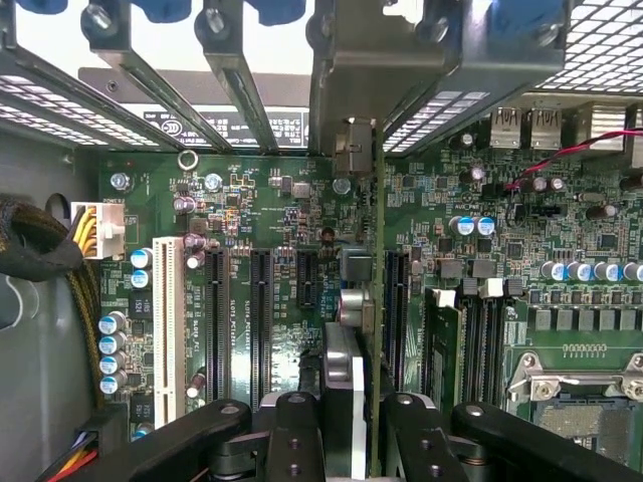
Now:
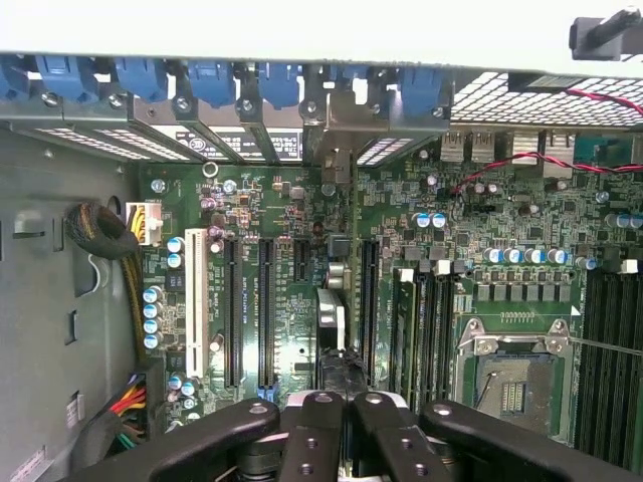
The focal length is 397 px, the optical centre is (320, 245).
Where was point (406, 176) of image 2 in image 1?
[442, 168]
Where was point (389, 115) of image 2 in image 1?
[462, 40]
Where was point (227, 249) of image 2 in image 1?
[209, 264]
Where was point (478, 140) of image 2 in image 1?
[540, 119]
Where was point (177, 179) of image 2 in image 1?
[145, 172]
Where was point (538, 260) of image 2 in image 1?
[614, 277]
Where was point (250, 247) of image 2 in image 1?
[240, 261]
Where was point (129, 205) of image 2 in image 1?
[75, 205]
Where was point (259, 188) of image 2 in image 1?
[252, 184]
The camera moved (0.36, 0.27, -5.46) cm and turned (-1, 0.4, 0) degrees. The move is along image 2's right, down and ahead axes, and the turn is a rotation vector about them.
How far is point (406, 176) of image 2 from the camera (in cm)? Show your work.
Same point in image 1: (442, 168)
Lens distortion: small
With the camera's turn undone = (442, 168) rotated by (1, -0.4, 0) degrees = (439, 161)
Shift in x = 439 - 406 = 33 px
Pixels from centre = 439 - 320 = 119 px
Depth = (focal length · move right - pixels from centre · move ahead) / shift = (397 · 0.36 - 119 · (-5.46)) / 33 = (142.92 - (-649.74)) / 33 = 792.66 / 33 = 24.0 cm
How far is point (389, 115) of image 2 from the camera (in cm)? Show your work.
Same point in image 1: (462, 40)
Lens distortion: small
With the camera's turn undone = (462, 40) rotated by (1, -0.4, 0) degrees = (460, 32)
Shift in y = 32 - 115 = -83 px
Pixels from centre = 32 - 245 = -213 px
Depth = (focal length · move down - pixels from centre · move ahead) / shift = (397 · 0.27 - (-213) · (-5.46)) / (-83) = (107.19 - 1162.98) / (-83) = -1055.79 / (-83) = 12.7 cm
